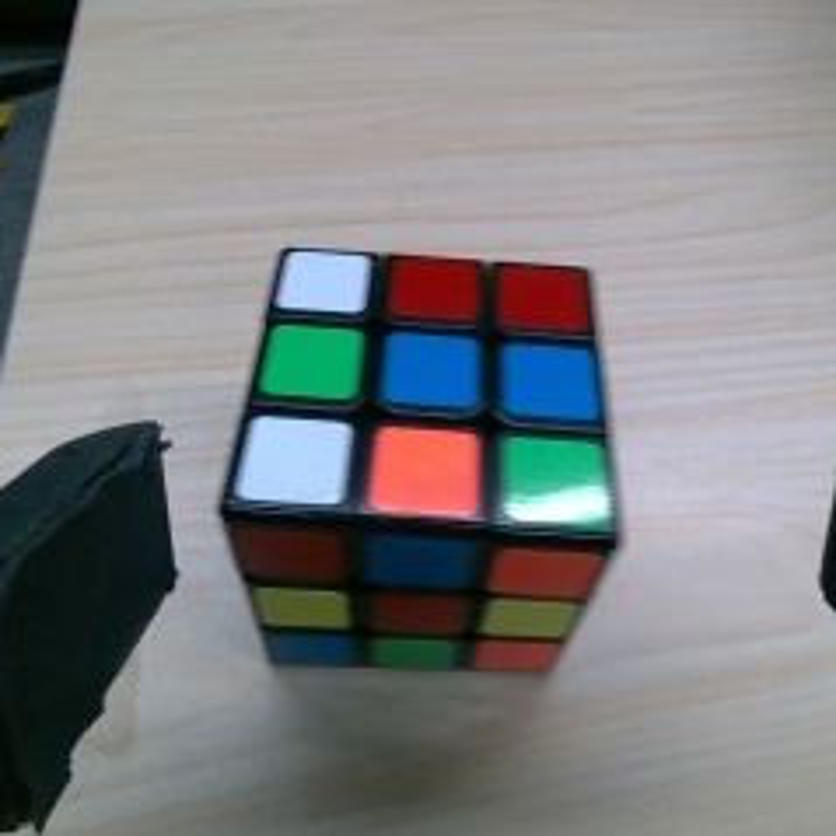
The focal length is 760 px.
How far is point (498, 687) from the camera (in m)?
0.147
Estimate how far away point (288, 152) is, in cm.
25.2
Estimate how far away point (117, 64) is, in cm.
28.0
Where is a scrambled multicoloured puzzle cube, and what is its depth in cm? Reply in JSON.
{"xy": [421, 505], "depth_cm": 10.7}
